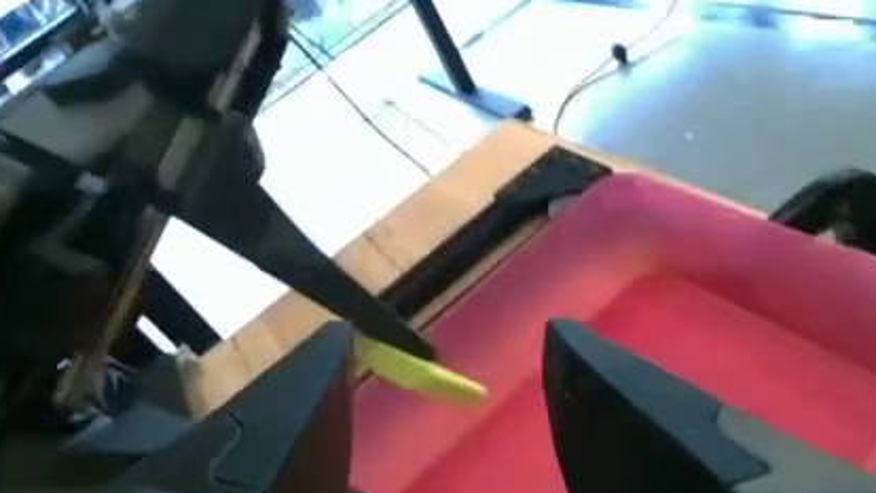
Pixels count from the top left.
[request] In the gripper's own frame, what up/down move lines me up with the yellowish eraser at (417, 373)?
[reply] Down: 4.3 cm
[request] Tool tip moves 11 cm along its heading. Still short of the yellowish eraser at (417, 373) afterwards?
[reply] No
